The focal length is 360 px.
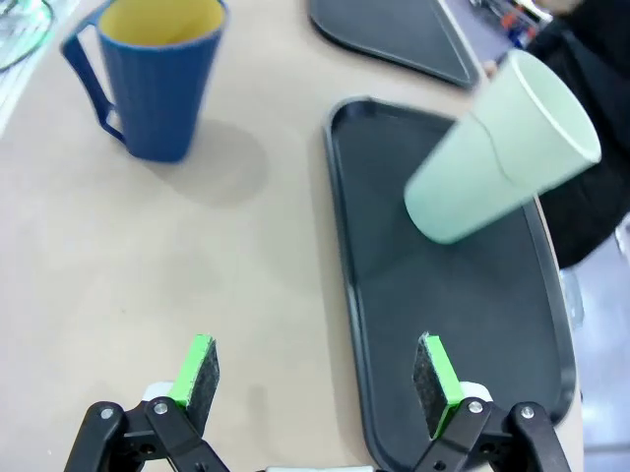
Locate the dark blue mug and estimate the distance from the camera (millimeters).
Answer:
[158, 85], 170 millimeters

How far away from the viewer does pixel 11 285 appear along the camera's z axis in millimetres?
180

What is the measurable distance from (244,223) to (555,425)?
35.3 cm

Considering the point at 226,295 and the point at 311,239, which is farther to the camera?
the point at 311,239

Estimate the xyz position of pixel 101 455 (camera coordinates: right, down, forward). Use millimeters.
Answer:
(-54, 53, 66)

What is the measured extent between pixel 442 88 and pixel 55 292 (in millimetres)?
475

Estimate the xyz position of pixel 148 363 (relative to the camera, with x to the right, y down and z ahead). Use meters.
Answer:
(-0.106, 0.075, 0.198)

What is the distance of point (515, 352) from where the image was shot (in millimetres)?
291

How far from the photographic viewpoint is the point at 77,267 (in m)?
0.203

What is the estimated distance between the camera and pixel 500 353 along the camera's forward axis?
285 millimetres

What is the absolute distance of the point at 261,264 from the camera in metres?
0.249

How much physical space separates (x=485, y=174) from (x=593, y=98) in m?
0.423

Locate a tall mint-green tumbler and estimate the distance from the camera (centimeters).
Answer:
(497, 151), 20.4 centimeters

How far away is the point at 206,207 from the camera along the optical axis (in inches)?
9.88

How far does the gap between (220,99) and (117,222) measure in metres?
0.144

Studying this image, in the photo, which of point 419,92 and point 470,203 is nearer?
point 470,203

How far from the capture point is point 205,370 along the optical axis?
0.375 ft

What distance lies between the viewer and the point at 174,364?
20.4cm

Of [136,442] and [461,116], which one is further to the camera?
[461,116]
